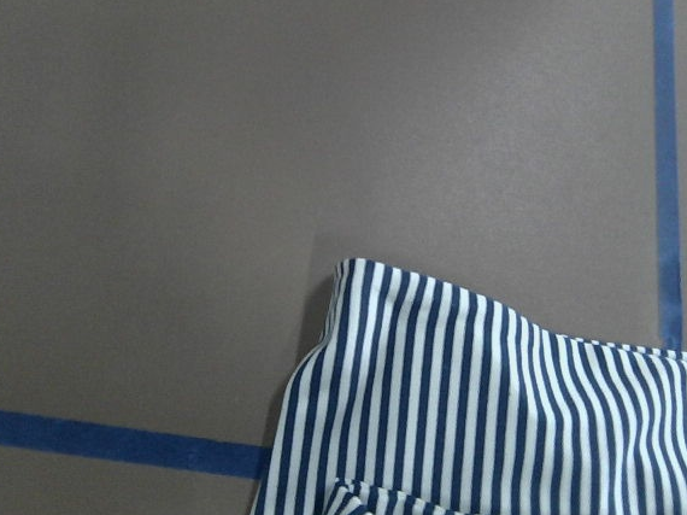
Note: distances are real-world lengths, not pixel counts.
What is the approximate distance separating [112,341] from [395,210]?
0.351 feet

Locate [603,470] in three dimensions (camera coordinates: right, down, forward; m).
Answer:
(0.084, 0.069, 0.179)

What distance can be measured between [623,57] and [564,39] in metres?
0.028

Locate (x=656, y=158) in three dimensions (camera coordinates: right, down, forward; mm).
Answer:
(129, -41, 229)

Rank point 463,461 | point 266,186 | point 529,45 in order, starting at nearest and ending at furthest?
1. point 463,461
2. point 266,186
3. point 529,45

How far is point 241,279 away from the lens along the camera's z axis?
194 mm

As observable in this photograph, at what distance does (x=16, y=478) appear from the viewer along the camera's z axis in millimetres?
169

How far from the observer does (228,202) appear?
7.89 inches

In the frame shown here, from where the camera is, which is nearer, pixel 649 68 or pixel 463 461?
pixel 463 461

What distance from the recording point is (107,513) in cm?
17.1

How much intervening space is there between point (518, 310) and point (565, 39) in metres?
0.122

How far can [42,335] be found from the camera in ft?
0.592

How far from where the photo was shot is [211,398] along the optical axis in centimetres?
18.3

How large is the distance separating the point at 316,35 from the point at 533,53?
9.1cm

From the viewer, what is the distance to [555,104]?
22.8cm

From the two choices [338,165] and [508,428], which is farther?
[338,165]

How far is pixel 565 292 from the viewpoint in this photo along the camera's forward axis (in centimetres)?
20.7

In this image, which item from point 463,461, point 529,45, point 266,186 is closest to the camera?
point 463,461

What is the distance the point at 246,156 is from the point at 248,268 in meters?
0.042

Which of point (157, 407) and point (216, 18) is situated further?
point (216, 18)

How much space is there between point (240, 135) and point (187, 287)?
0.059m

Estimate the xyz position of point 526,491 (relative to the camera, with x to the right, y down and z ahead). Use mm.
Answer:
(58, 75, 178)

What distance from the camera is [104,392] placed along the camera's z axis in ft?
0.587
